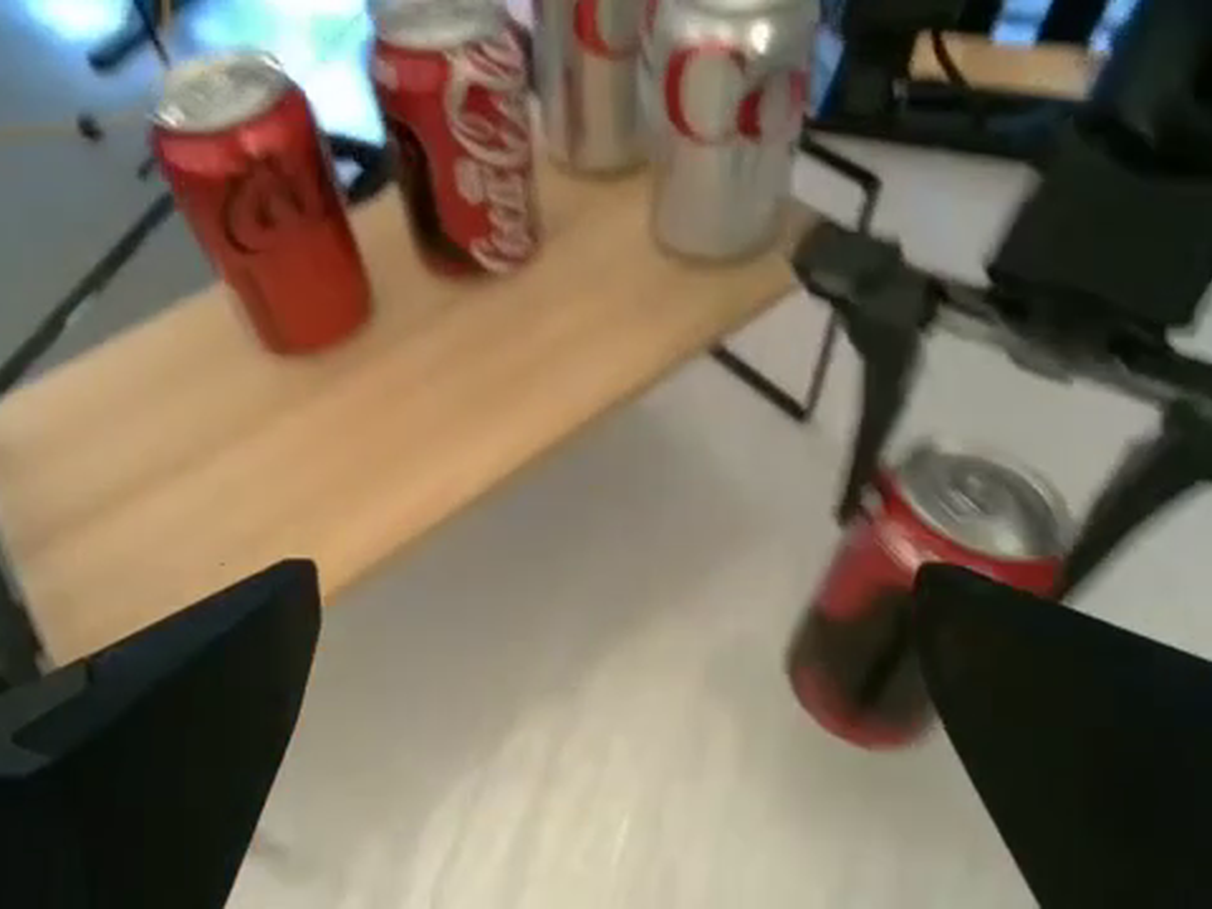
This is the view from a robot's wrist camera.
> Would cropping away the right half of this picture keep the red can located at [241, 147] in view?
yes
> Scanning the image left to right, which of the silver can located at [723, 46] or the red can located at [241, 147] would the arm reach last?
the silver can
